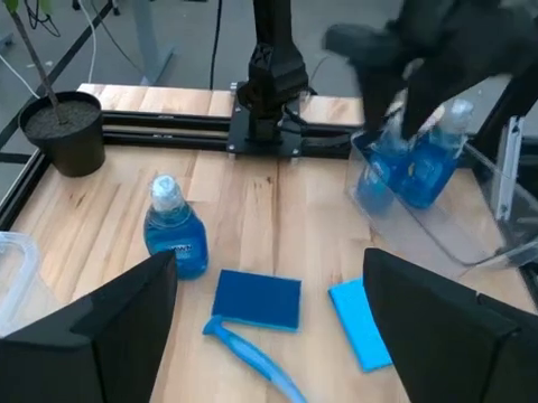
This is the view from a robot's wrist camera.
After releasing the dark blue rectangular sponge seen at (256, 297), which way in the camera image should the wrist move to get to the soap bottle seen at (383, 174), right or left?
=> right
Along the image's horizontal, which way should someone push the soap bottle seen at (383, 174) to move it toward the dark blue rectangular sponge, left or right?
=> left
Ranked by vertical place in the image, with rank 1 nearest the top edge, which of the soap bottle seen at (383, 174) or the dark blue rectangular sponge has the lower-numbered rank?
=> the soap bottle
